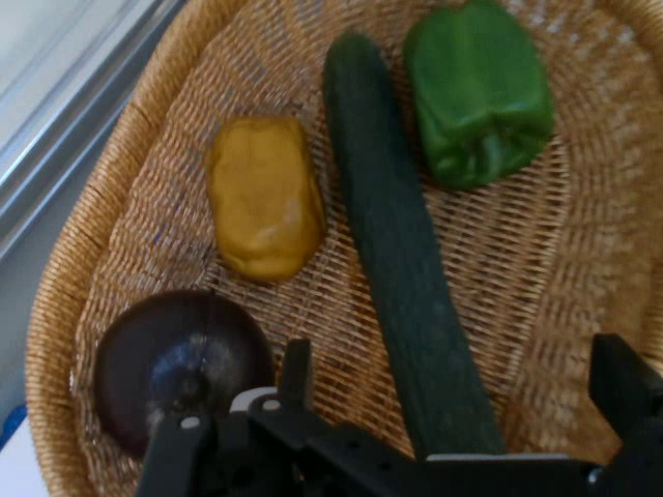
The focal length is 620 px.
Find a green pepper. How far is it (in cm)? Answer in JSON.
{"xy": [479, 92], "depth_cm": 29.2}
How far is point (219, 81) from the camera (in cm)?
34.6
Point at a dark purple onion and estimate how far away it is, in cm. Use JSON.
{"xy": [177, 362], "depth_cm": 26.7}
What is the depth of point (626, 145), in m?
0.316
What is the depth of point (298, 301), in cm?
34.1
